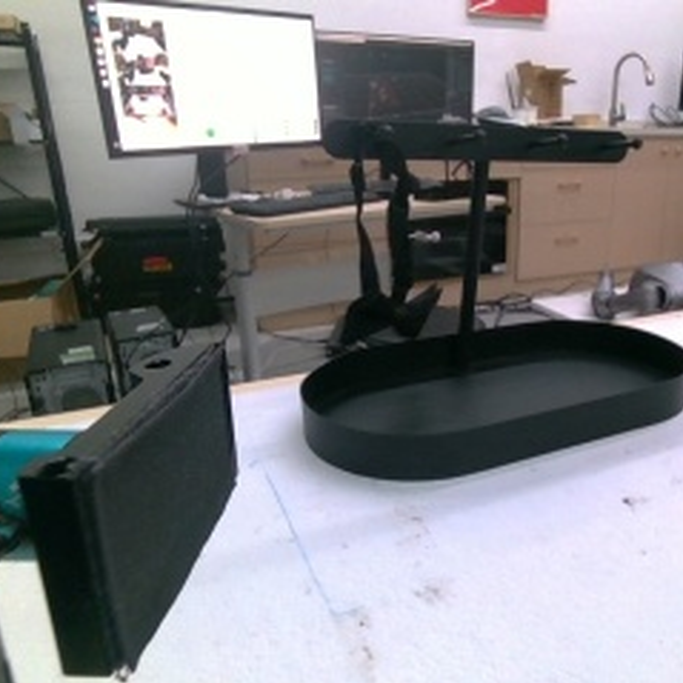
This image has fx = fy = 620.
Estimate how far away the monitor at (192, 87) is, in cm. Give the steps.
Physical size: about 58.8 cm
Edges: (95, 87), (315, 87)
Apparent size = 315 - 95 = 220 px
Distance = focal length * physical size / apparent size = 620 * 58.8 / 220 = 165.7 cm
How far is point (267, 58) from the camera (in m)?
1.701
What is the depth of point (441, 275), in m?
3.069
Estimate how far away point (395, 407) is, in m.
0.456
